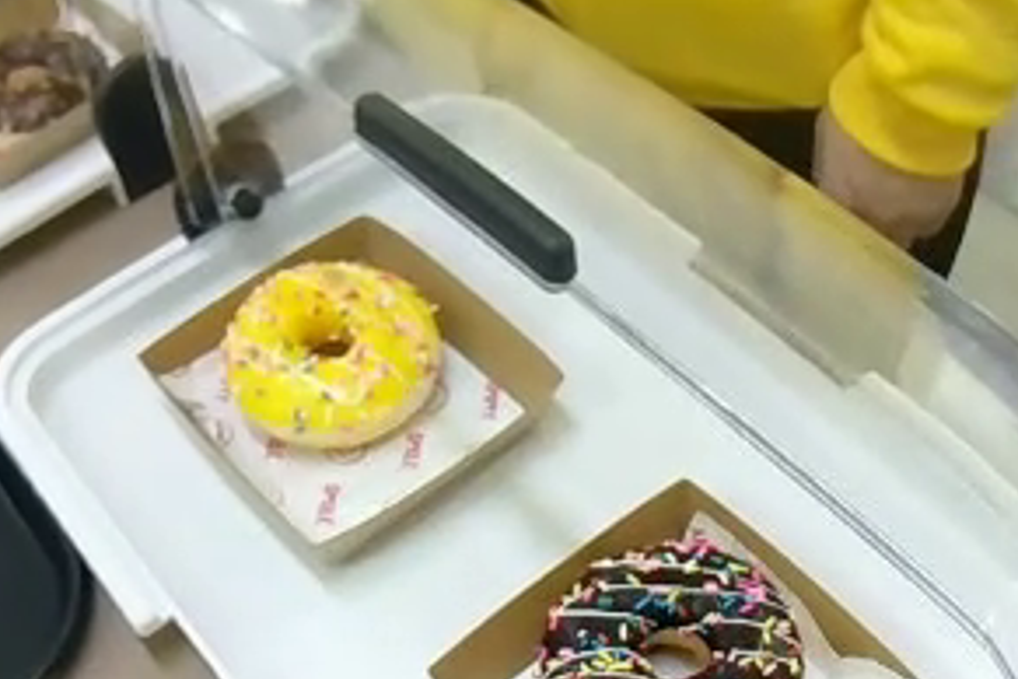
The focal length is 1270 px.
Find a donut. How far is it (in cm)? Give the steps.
Location: (704, 607)
Endpoints: (540, 665), (802, 665)
Span in the image = 802 - 540 = 262 px
True span: about 9.2 cm
Distance = focal length * true span / span in the image = 1270 * 9.2 / 262 = 44.6 cm
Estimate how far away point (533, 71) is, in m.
0.414
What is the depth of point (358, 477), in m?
0.528
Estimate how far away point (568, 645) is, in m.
0.435
